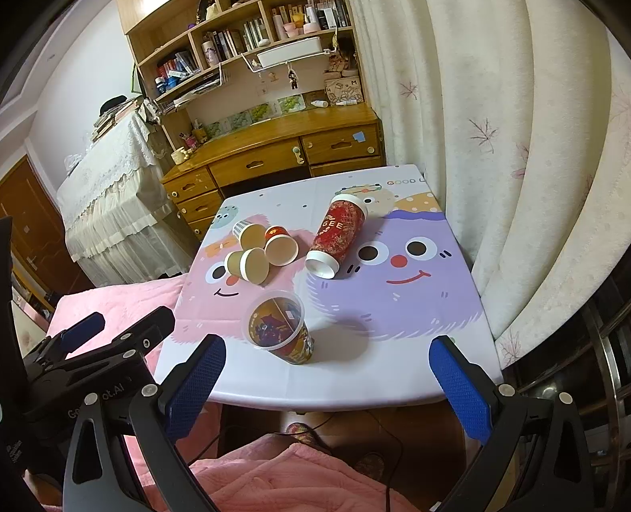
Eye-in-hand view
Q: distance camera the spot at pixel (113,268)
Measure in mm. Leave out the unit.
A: 1942
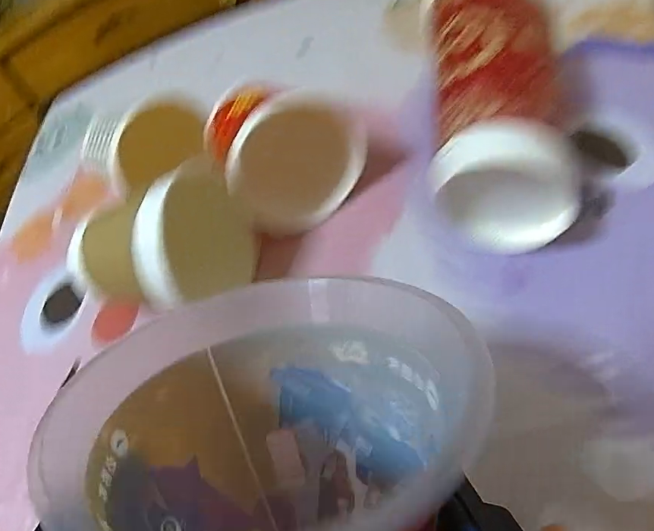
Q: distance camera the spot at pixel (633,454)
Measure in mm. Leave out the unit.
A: 141
